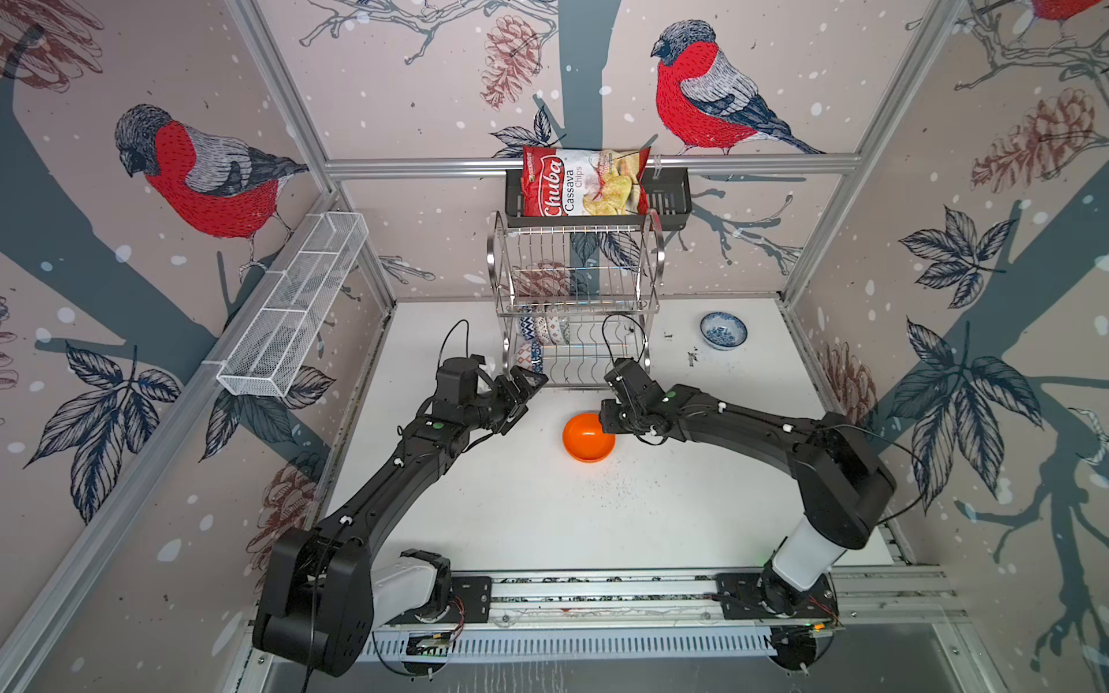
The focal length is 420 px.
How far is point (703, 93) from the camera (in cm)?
88.7
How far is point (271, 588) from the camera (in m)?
0.413
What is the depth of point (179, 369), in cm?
62.7
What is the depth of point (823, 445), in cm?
51.5
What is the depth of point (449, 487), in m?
0.879
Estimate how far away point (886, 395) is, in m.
0.900
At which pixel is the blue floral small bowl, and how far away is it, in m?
(721, 330), 1.146 m
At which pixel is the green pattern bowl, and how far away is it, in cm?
(566, 327), 111.3 cm
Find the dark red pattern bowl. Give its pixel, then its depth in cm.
(542, 324), 100.5 cm
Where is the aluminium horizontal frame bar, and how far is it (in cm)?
(333, 162), 95.9 cm
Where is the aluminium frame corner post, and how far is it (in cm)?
(272, 62), 78.7 cm
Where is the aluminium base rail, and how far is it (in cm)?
(610, 615), 73.1 cm
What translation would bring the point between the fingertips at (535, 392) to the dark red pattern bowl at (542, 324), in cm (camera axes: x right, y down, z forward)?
0.3, -13.9, 16.9
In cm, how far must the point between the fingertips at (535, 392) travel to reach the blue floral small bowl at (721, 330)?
58.7
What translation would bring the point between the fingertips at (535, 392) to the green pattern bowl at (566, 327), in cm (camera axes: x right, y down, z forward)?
6.0, -13.4, 27.7
